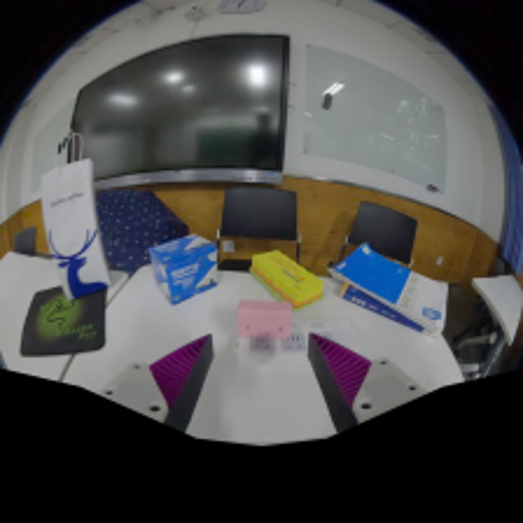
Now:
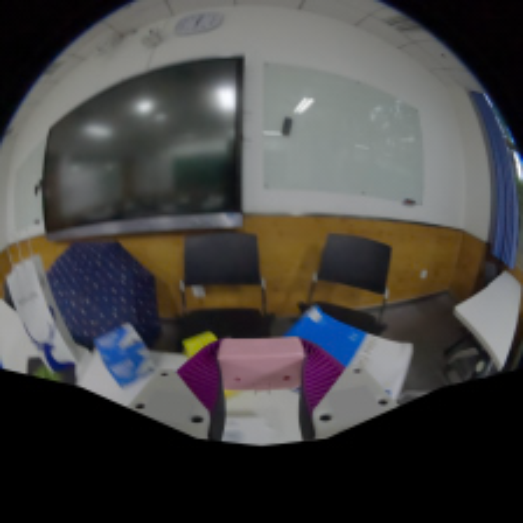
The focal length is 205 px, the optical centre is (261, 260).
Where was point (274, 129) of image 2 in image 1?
[315, 102]
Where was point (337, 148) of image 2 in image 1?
[371, 127]
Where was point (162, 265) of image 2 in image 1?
[194, 218]
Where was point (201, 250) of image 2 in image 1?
[242, 202]
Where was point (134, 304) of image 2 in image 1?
hidden
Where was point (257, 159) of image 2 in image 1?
[299, 126]
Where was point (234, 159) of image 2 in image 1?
[279, 122]
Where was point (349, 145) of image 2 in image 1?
[382, 126]
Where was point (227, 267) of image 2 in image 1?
[265, 220]
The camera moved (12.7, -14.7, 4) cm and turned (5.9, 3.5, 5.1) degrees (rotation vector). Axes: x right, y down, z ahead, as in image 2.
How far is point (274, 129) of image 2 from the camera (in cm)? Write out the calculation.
Match in image 1: (315, 102)
Lens distortion: too large to triangulate
Depth by eye ≈ 110.2 cm
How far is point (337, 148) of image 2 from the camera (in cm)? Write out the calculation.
Match in image 1: (371, 127)
Lens distortion: too large to triangulate
Depth by eye ≈ 118.0 cm
